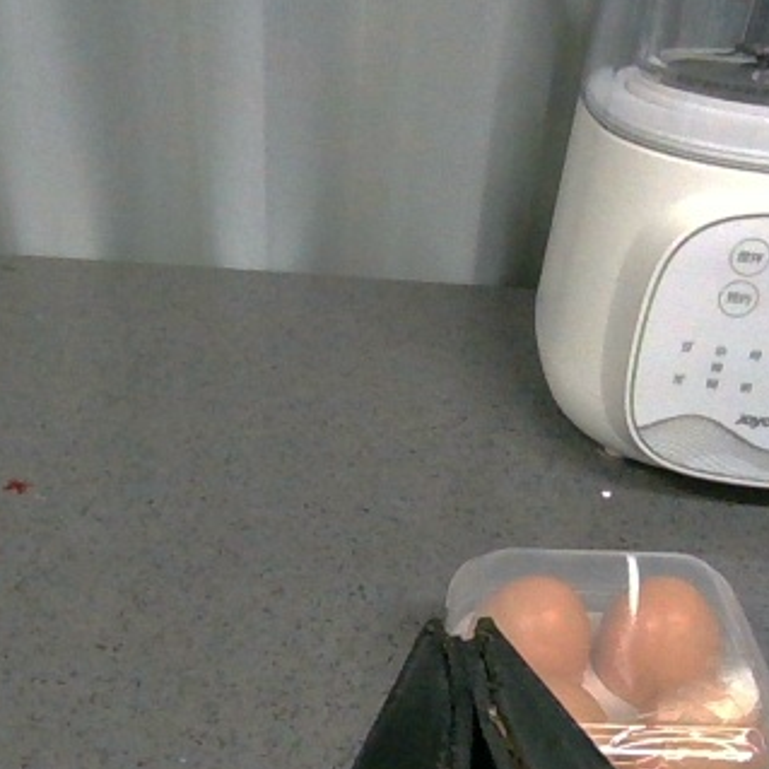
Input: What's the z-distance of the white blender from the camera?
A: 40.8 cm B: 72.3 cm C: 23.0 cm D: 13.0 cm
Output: A
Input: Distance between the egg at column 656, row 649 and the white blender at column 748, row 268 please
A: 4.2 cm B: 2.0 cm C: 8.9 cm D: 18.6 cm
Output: D
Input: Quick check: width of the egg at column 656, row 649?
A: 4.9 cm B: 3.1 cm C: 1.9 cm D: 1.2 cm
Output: B
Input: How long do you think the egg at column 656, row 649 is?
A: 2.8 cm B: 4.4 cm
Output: B
